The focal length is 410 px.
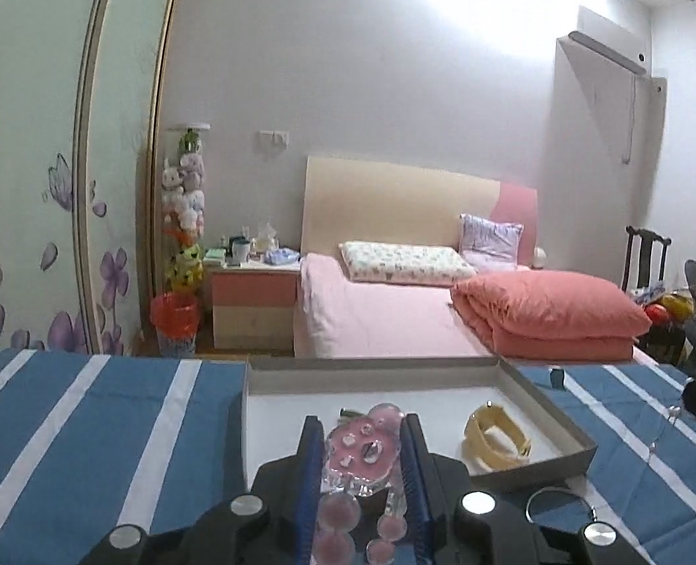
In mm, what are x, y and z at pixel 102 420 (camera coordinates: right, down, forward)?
(-252, 132, 340)

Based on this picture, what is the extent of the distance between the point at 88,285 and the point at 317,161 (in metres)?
1.349

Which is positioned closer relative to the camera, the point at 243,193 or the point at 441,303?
the point at 441,303

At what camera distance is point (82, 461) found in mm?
279

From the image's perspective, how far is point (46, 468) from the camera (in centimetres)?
25.7

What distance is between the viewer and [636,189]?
2583 millimetres

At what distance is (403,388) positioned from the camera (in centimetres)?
46.5

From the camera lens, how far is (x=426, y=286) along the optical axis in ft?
6.381

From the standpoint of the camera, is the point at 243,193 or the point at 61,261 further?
the point at 243,193

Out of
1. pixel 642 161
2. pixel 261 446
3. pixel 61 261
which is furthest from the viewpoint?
pixel 642 161

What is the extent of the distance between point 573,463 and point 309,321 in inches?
51.28

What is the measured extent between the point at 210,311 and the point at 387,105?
5.002 ft

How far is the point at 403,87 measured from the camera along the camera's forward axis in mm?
2172

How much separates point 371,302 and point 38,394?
1.391 metres

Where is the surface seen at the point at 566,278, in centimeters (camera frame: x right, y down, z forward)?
(86.6, -3.6, 144.9)

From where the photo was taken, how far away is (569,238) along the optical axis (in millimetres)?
2588

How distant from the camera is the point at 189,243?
2.040 meters

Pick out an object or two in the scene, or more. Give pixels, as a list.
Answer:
- yellow band (496,443)
- pink bead bracelet (345,532)
